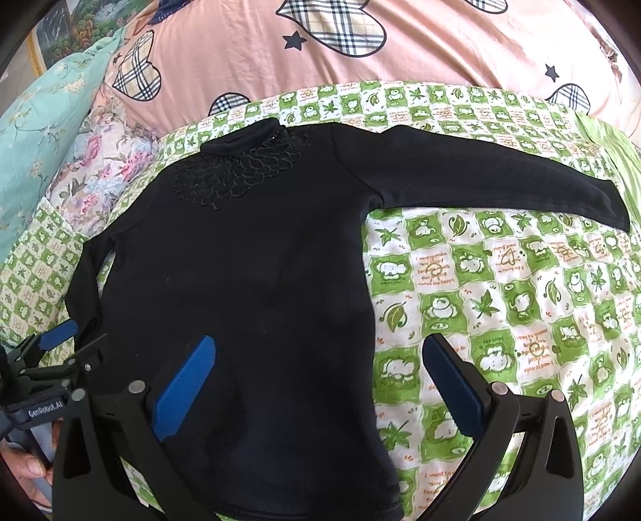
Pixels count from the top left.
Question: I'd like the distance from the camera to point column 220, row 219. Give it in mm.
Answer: About 311 millimetres

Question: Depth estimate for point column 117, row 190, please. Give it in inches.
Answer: About 18.5 inches

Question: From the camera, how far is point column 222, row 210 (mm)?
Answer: About 321 millimetres

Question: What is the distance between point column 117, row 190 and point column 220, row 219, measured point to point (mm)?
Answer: About 451 millimetres

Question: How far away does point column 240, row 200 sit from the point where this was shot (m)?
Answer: About 0.321 metres

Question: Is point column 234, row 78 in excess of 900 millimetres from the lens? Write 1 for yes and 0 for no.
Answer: 0

